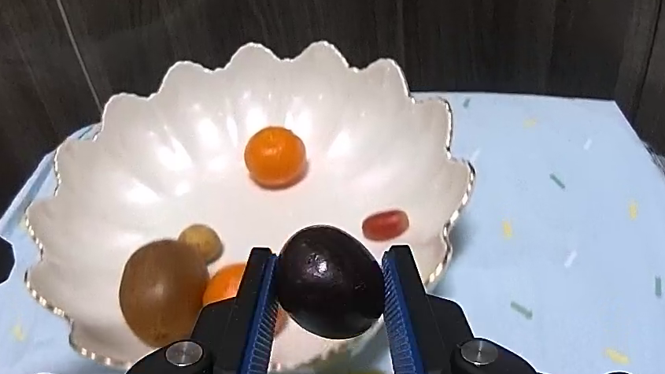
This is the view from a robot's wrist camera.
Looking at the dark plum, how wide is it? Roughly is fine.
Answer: Approx. 29 mm.
